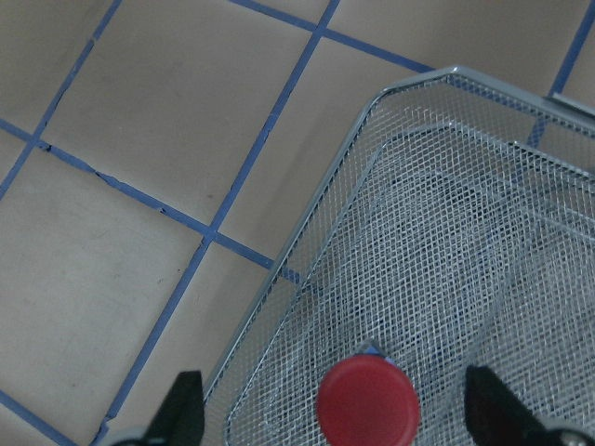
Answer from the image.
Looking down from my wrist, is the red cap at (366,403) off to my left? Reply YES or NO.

NO

